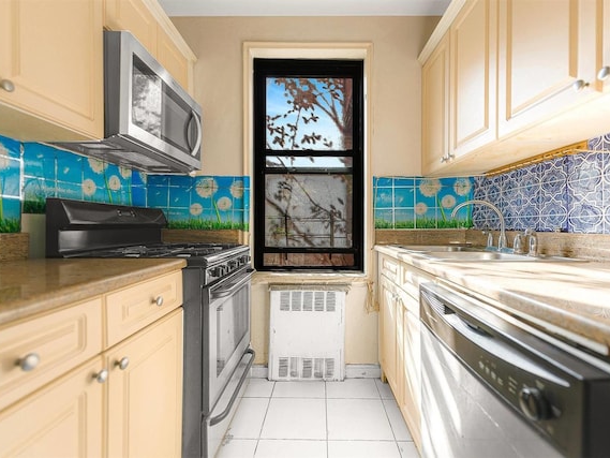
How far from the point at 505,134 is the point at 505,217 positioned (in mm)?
882

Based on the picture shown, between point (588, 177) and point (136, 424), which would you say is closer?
point (136, 424)

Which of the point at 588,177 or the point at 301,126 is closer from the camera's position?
the point at 588,177

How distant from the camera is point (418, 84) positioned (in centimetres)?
252

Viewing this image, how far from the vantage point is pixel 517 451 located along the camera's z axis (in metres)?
0.69

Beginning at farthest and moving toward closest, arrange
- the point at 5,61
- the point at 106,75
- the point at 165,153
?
the point at 165,153
the point at 106,75
the point at 5,61

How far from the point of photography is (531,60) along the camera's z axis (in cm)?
123

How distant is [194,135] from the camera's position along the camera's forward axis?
7.03ft

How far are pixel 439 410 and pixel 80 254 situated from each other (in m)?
1.59

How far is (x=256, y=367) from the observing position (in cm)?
250

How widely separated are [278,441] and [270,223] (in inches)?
57.8

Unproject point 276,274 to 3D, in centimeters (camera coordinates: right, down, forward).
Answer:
(-21, 32, 253)

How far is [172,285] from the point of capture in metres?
1.38

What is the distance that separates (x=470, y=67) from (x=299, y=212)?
1.48 m

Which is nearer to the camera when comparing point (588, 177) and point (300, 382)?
point (588, 177)

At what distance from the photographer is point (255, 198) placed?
8.83 ft

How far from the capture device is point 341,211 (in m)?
2.72

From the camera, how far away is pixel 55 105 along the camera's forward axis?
1199 mm

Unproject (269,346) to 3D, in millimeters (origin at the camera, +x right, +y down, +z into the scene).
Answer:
(-246, 825, 2460)

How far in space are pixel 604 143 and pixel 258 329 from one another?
2.19 metres

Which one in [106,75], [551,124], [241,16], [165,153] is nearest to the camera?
[551,124]

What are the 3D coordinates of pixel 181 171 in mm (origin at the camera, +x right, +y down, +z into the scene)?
(-804, -378, 2307)

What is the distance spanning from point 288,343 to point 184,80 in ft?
6.33
